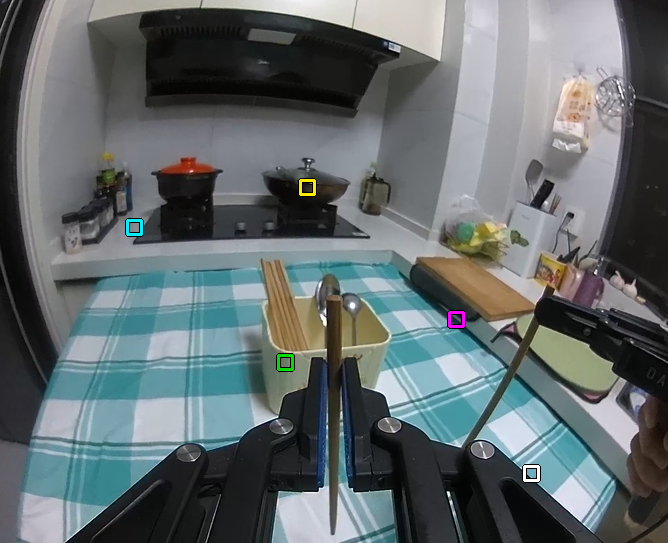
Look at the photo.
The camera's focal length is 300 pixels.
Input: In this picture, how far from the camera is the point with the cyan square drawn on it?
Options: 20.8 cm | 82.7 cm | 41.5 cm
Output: 82.7 cm
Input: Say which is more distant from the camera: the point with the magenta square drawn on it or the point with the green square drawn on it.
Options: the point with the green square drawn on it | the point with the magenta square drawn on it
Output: the point with the magenta square drawn on it
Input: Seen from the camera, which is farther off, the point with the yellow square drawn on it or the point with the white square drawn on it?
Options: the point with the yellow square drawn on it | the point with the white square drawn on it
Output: the point with the yellow square drawn on it
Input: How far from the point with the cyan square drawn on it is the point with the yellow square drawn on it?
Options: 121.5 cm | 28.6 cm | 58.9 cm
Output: 58.9 cm
